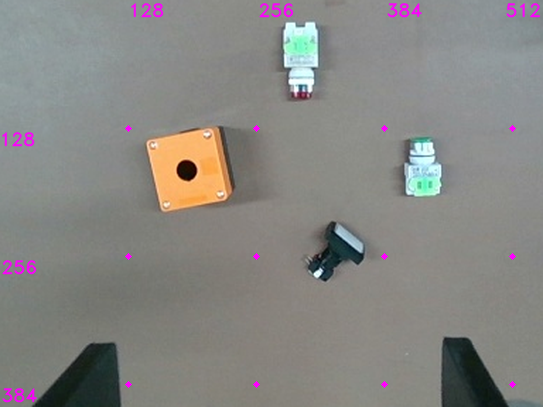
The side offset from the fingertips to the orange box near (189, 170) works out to 5.0 inches left.
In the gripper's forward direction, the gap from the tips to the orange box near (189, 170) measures 16.3 inches.
